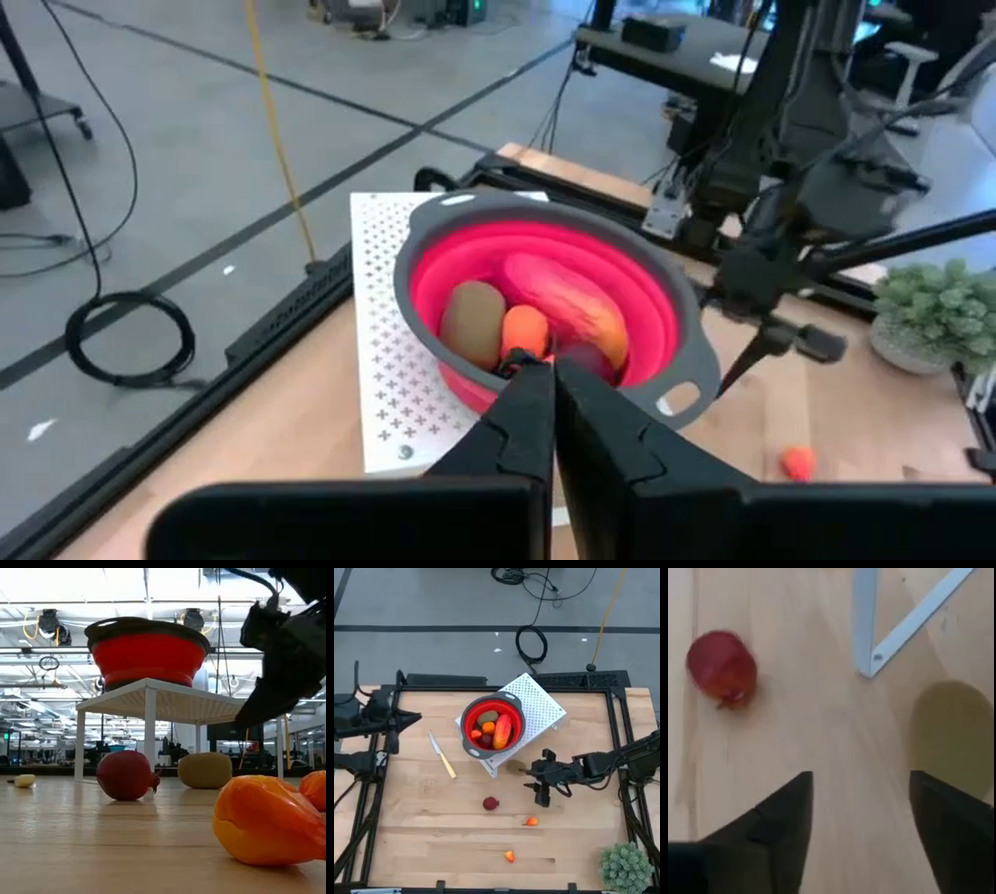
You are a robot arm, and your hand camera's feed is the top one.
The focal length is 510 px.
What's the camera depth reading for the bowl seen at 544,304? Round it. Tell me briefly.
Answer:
About 36 centimetres.
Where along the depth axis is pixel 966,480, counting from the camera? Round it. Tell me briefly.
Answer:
Looks like 52 centimetres.
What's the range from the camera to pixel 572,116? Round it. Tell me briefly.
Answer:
Pixel 572,116 sits about 335 centimetres away.
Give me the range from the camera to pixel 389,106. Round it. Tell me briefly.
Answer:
311 centimetres, roughly.
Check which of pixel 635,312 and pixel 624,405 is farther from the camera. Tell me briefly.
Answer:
Pixel 635,312, it's more distant.
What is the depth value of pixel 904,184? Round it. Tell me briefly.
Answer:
It's about 39 centimetres away.
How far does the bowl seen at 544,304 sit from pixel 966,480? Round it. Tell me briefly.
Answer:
I get 52 centimetres.
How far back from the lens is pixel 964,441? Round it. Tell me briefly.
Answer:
56 centimetres or so.
